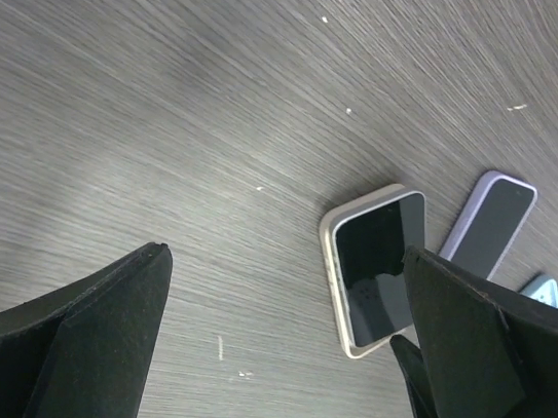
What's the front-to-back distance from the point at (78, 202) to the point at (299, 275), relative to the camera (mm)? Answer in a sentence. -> I'd say 86 mm.
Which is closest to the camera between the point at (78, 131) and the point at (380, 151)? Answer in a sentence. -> The point at (78, 131) is closer.
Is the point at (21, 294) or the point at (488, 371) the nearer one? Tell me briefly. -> Should be the point at (488, 371).
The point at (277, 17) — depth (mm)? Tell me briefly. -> 204 mm or so.
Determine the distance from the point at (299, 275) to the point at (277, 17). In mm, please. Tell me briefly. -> Around 170 mm.
